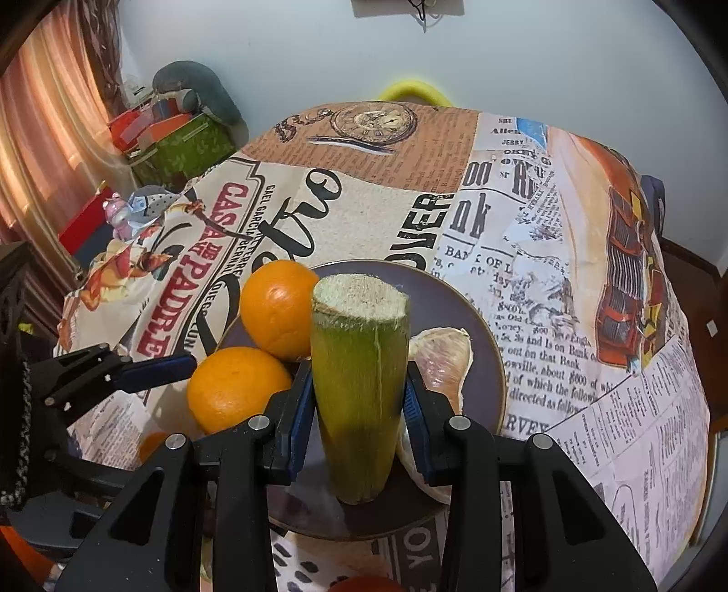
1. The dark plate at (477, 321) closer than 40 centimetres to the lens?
yep
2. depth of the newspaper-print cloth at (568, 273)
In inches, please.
around 7.4 inches
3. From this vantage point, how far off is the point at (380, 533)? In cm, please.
around 10.3 centimetres
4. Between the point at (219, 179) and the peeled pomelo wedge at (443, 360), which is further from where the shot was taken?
the point at (219, 179)
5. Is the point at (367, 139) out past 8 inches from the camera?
yep
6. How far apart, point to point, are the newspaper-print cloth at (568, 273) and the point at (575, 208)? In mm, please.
around 89 millimetres
